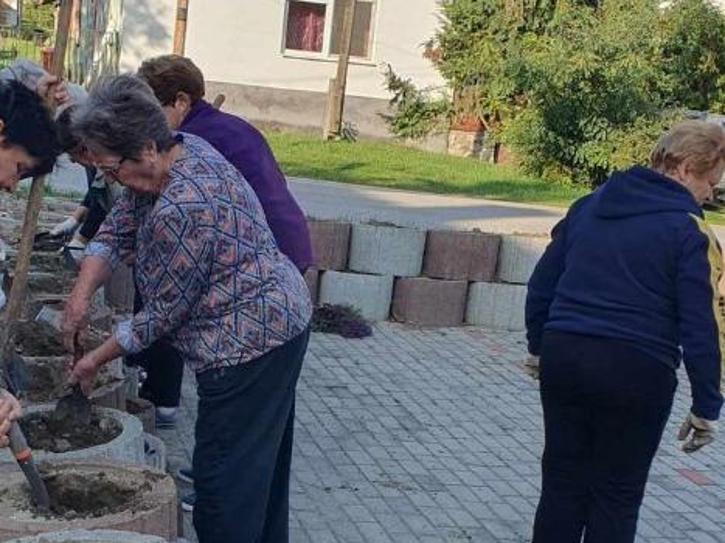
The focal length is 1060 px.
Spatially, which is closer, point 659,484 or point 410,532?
point 410,532

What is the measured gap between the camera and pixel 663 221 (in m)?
3.48

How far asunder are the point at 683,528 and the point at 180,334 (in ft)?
9.65

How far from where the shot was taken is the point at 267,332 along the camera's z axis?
10.0ft

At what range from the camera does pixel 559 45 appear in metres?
17.9

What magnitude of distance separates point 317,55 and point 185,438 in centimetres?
1741

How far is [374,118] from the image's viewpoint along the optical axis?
22331mm

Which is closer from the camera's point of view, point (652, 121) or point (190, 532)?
point (190, 532)

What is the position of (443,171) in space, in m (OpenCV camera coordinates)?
(1.36, -1.70, 18.28)

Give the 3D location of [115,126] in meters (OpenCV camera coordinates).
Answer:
(-0.67, -0.40, 2.84)

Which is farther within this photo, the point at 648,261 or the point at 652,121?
the point at 652,121

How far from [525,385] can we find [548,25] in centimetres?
1380

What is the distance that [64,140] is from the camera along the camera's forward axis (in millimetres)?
2688

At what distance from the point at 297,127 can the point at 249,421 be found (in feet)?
62.5

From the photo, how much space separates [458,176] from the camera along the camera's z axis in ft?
58.6

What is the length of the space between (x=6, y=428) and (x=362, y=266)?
5.63 m

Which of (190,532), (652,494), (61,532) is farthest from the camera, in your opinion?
(652,494)

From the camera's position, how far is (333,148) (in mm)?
19689

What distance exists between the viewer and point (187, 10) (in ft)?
65.7

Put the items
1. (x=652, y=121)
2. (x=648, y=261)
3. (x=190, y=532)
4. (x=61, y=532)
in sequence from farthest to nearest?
(x=652, y=121)
(x=190, y=532)
(x=648, y=261)
(x=61, y=532)

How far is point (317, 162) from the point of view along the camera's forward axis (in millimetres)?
17376

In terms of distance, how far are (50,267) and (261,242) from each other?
12.1 ft

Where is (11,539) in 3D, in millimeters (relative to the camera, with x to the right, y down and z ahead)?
(-973, 746, 2870)
